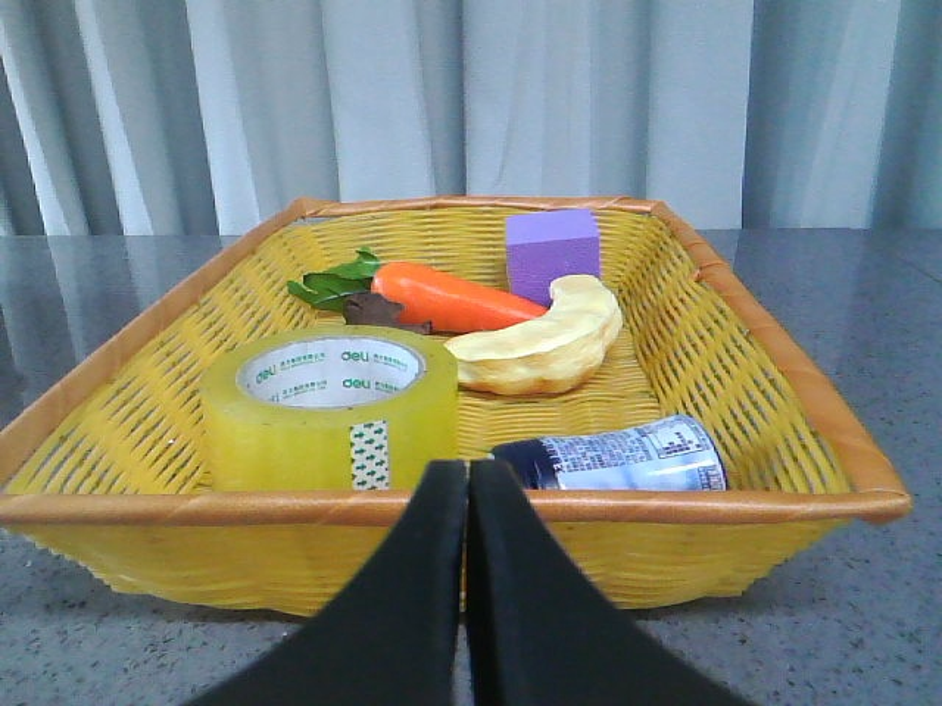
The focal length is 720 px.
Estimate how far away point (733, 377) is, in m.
0.314
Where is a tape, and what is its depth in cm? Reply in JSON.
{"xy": [286, 433], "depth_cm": 26.2}
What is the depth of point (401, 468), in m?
0.275
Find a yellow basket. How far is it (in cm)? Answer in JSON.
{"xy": [103, 471], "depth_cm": 26.8}
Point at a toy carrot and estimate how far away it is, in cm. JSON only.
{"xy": [459, 305], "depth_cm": 45.0}
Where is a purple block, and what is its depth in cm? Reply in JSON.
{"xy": [551, 243], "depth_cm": 45.0}
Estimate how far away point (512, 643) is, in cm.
6.6
